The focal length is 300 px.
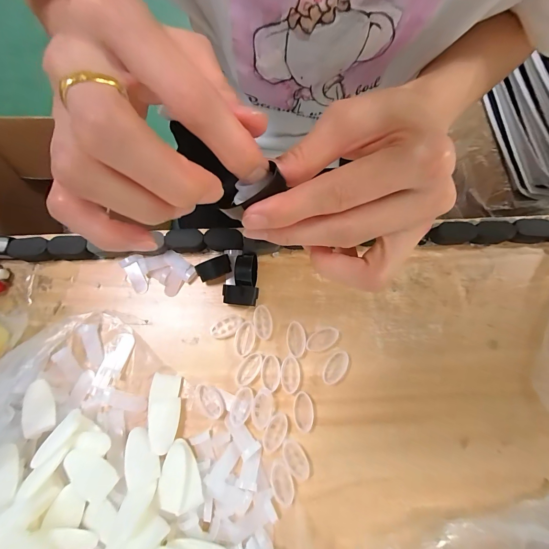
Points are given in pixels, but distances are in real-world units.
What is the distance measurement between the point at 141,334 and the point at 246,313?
102 millimetres

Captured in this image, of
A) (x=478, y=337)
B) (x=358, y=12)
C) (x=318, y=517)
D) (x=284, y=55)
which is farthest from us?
(x=478, y=337)

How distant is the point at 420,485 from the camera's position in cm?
25.0

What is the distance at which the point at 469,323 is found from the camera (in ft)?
0.93

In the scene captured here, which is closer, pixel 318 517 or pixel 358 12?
pixel 358 12

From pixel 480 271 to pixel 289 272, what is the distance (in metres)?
0.19

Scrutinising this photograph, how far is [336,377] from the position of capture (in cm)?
27.3

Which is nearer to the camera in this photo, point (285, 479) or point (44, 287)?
point (285, 479)

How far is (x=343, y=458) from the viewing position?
0.844ft

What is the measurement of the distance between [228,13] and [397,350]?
0.30 metres

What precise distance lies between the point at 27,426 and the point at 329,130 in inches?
12.31

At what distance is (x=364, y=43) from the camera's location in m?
0.21

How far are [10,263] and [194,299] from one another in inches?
7.47

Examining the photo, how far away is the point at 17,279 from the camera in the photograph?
0.30m

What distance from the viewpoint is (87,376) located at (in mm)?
275

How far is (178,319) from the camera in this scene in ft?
0.95

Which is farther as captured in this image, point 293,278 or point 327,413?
point 293,278

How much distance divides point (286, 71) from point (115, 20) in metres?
0.16

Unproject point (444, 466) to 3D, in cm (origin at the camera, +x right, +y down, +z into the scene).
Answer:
(14.6, 16.5, 25.4)

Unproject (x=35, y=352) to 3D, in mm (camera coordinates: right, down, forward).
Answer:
(-198, 64, 245)

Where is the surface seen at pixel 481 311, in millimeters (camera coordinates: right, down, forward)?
(201, 36, 286)

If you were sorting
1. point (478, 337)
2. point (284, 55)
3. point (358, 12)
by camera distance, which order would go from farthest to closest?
point (478, 337) > point (284, 55) > point (358, 12)

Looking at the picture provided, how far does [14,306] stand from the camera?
0.947ft
